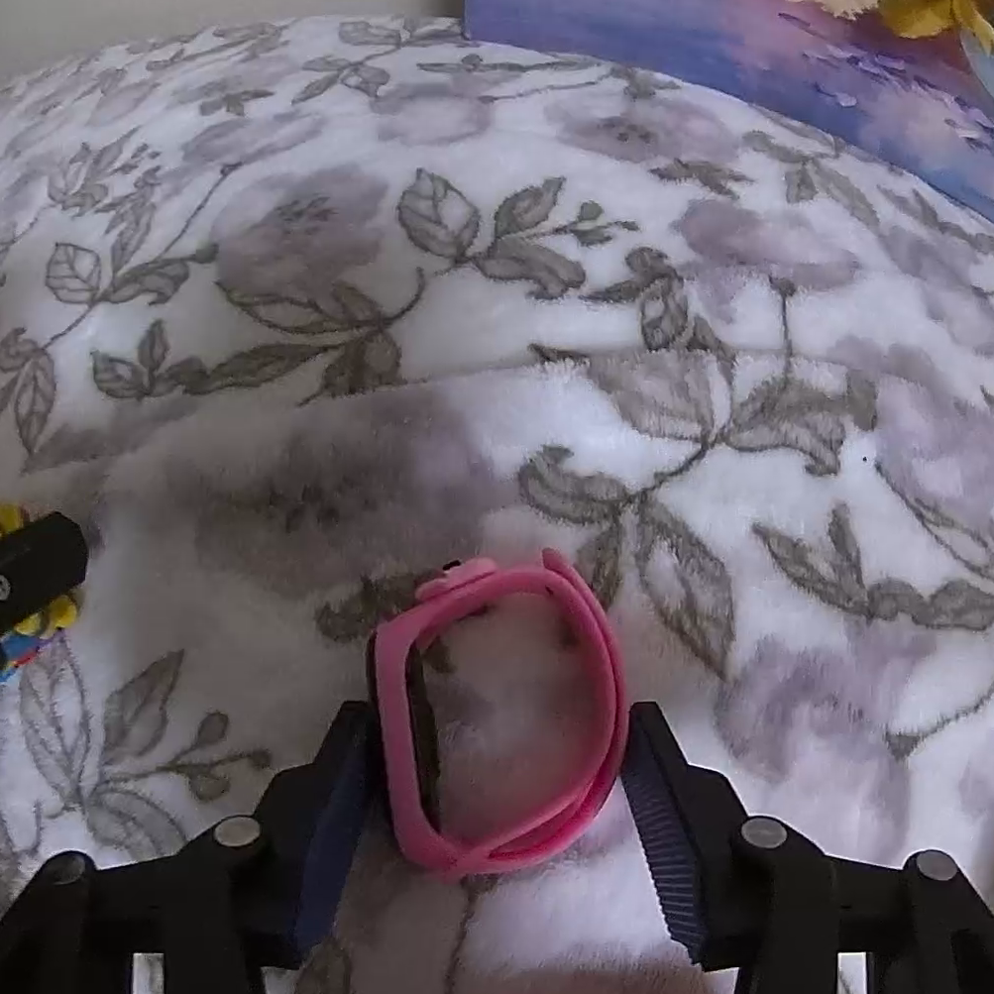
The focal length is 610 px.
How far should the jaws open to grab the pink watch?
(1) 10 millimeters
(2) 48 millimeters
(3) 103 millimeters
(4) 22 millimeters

2

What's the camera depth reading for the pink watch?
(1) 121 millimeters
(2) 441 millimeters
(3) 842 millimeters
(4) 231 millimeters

1

